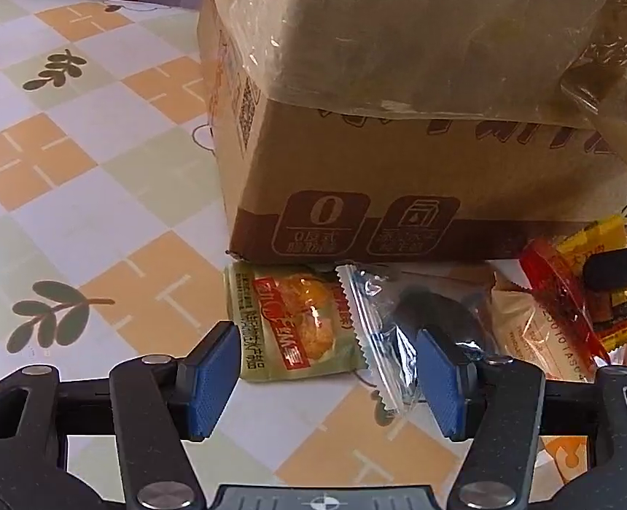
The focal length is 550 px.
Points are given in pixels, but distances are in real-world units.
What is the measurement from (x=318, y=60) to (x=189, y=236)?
0.12 metres

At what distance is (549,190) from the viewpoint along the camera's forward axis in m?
0.24

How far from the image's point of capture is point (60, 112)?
0.27 meters

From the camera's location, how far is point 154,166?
26.9cm

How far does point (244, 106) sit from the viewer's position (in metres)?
0.21

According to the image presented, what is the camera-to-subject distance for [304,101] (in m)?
0.17

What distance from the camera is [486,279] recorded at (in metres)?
0.28

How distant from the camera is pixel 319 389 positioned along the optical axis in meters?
0.22

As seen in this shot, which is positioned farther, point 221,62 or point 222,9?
point 221,62

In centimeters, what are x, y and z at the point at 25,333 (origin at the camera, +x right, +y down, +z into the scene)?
(-11.4, 3.3, 19.5)

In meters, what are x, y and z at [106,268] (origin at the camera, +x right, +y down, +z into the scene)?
(-0.089, 0.007, 0.225)

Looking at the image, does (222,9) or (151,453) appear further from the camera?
(222,9)

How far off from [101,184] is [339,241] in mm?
119

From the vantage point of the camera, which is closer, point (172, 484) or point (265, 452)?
point (172, 484)

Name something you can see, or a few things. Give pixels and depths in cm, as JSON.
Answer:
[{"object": "red packet", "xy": [563, 297], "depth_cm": 24.3}, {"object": "green snack packet", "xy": [293, 333], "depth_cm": 22.8}, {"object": "dark snack", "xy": [395, 341], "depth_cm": 23.1}, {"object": "cardboard box", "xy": [337, 180], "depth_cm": 21.0}]

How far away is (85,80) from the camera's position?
295mm

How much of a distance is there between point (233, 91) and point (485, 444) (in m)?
0.20

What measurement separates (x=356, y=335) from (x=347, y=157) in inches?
3.02
